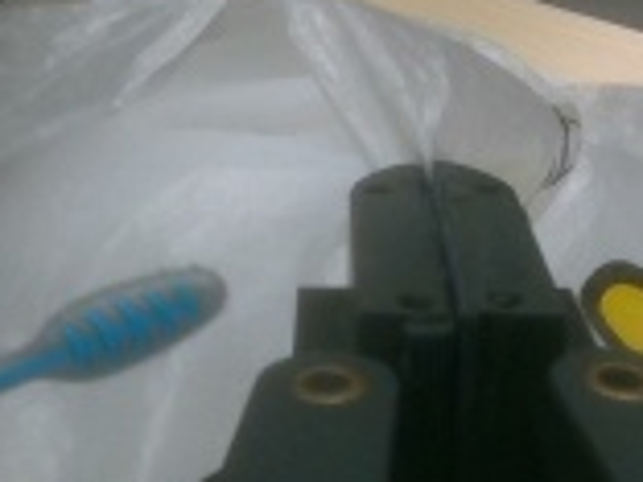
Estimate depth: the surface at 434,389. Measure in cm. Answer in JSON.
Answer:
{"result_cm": 7.9}
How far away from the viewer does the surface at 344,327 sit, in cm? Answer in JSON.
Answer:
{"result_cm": 8.5}
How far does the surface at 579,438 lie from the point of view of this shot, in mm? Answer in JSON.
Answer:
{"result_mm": 65}
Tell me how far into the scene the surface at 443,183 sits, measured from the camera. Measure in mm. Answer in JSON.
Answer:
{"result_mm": 111}
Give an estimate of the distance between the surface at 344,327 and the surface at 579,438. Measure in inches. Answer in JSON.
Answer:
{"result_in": 1.0}
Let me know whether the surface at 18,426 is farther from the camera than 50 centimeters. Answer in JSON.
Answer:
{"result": false}
